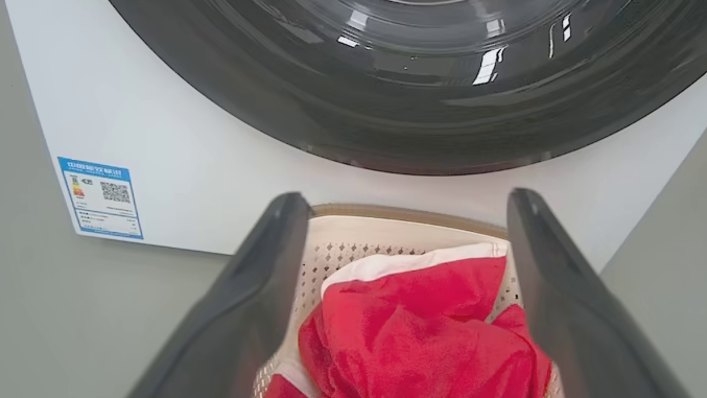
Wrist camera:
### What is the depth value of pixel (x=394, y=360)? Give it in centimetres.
43.0 cm or so.

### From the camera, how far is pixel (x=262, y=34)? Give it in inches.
16.0 in.

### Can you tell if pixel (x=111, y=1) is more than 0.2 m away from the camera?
yes

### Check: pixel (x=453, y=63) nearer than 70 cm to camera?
yes

